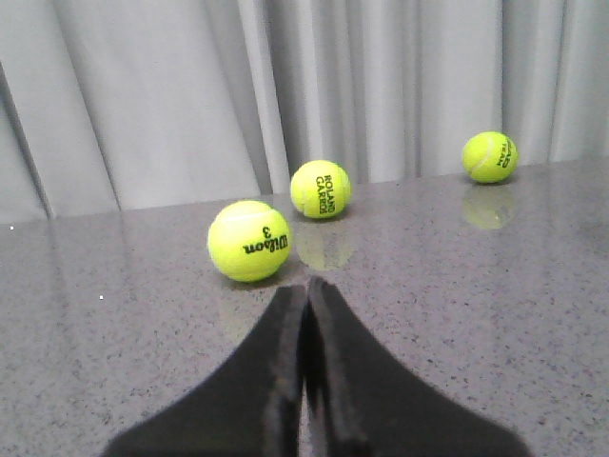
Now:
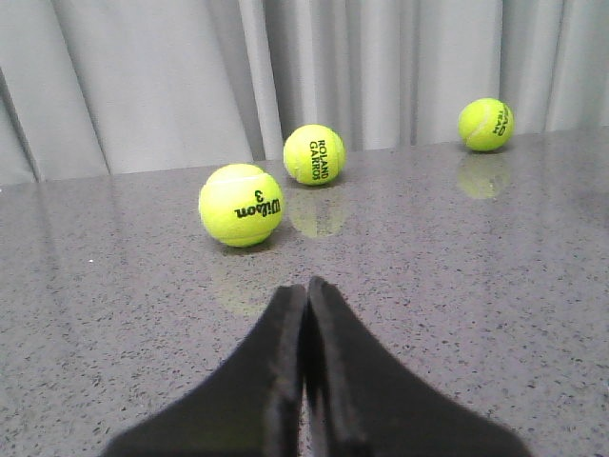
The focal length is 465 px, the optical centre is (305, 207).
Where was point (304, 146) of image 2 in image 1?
[311, 181]
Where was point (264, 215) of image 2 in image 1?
[271, 251]
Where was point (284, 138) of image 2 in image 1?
[290, 173]
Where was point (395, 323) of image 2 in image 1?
[403, 358]
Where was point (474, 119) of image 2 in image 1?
[478, 152]
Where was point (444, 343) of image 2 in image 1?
[453, 379]
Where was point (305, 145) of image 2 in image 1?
[312, 180]
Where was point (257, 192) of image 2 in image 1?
[265, 229]
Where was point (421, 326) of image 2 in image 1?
[429, 361]
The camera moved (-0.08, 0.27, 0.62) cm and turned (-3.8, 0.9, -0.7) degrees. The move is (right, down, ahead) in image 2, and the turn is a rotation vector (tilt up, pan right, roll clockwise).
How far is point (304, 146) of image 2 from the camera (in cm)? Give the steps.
Same point in image 1: (311, 181)
Lens distortion: small
With the camera's turn undone = (311, 181) rotated by (3.8, -0.9, 0.7) degrees = (304, 150)
Disparity in y = 150 - 146 = 4 px, too small to triangulate
Estimated depth ≈ 49.5 cm
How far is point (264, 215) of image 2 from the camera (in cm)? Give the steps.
Same point in image 1: (271, 251)
Lens distortion: small
With the camera's turn undone = (271, 251) rotated by (3.8, -0.9, 0.7) degrees = (263, 220)
Disparity in y = 220 - 215 = 5 px, too small to triangulate
Estimated depth ≈ 36.1 cm
